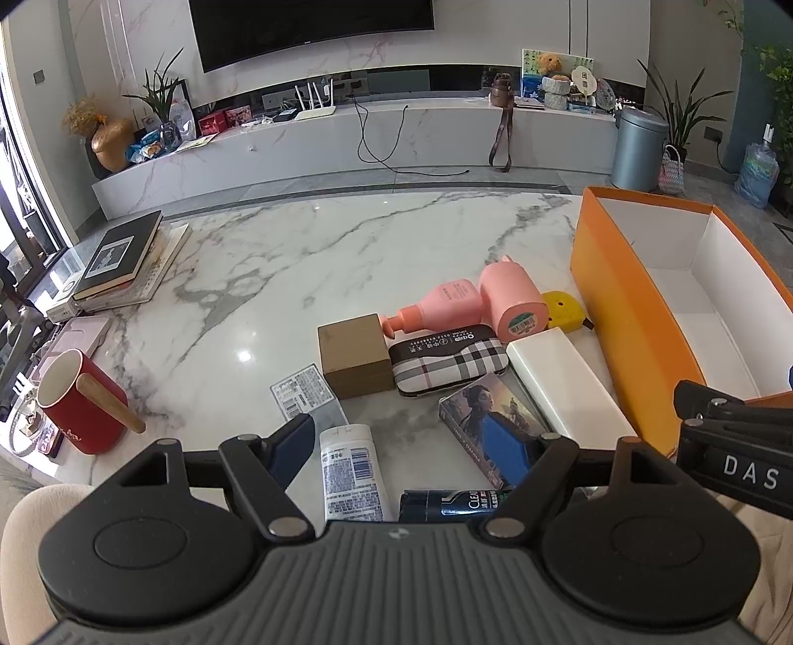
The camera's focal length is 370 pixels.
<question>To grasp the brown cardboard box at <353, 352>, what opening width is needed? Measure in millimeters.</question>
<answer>58</answer>
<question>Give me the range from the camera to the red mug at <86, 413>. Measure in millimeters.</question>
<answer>267</answer>
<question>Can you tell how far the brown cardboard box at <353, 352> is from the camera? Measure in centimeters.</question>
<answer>32.0</answer>
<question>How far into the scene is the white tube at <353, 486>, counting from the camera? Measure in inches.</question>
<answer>10.0</answer>
